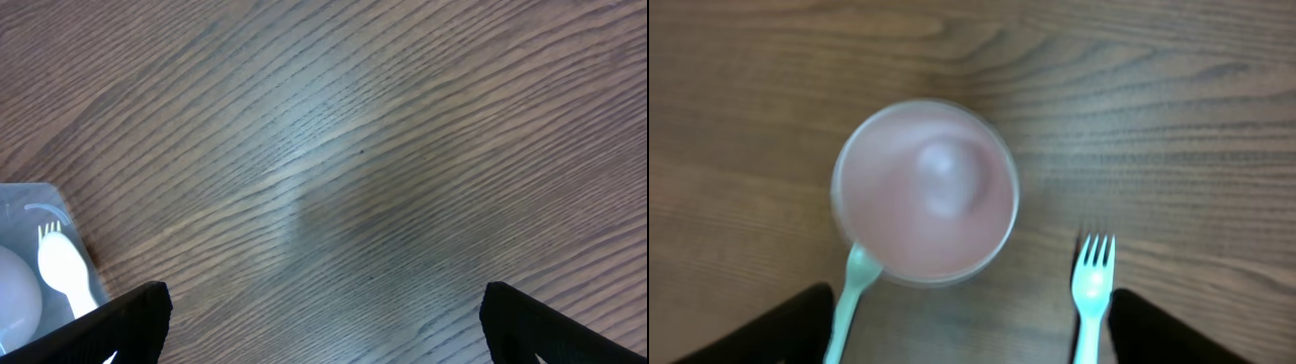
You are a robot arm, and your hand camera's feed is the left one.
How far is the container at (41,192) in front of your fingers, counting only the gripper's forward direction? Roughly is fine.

About 167 millimeters.

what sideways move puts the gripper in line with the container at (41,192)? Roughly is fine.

Left 232 millimeters.

